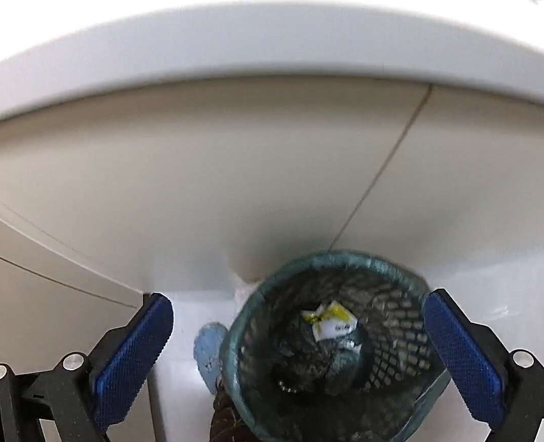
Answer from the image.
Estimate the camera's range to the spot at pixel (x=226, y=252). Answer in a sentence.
The spot at pixel (x=226, y=252) lies at roughly 17.7 inches from the camera.
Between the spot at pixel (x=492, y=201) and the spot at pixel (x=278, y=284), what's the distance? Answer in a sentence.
A string stretched from the spot at pixel (x=492, y=201) to the spot at pixel (x=278, y=284) would measure 12.1 inches.
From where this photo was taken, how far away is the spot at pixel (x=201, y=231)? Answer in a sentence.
The spot at pixel (x=201, y=231) appears at a camera distance of 14.3 inches.
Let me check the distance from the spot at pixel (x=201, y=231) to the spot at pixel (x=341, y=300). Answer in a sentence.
From the spot at pixel (x=201, y=231) to the spot at pixel (x=341, y=300) it is 11.0 inches.
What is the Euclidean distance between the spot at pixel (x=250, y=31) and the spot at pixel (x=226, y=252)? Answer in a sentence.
The spot at pixel (x=250, y=31) and the spot at pixel (x=226, y=252) are 14.5 inches apart.
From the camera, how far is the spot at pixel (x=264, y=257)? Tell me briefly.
The depth of the spot at pixel (x=264, y=257) is 19.4 inches.
